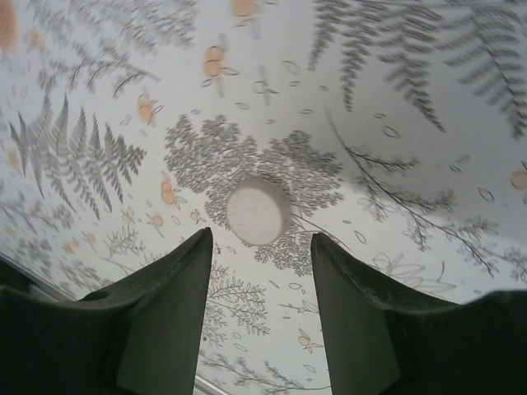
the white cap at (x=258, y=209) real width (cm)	4
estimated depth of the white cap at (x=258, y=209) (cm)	19
